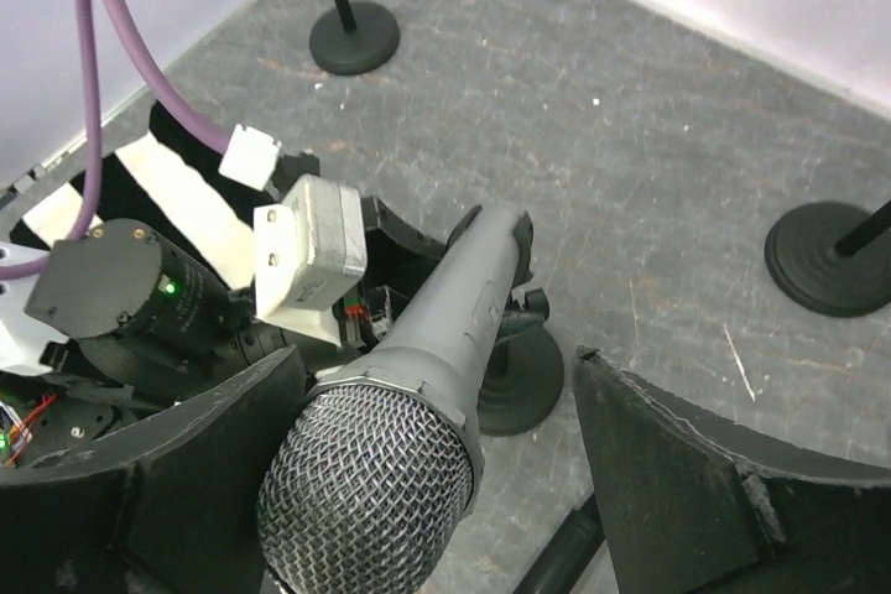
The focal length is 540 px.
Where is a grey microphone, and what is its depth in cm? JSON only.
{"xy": [374, 475], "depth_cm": 10.7}
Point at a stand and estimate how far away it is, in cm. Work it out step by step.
Position in the image: (355, 34)
Endpoints: (309, 37), (399, 37)
Size in the image = 399 - 309 = 90 px
Physical size ≈ 11.2 cm
Distance = focal length * physical size / size in the image = 540 * 11.2 / 90 = 67.2 cm
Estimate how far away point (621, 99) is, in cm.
57.8
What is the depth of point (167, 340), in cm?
23.4
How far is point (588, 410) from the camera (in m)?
0.13
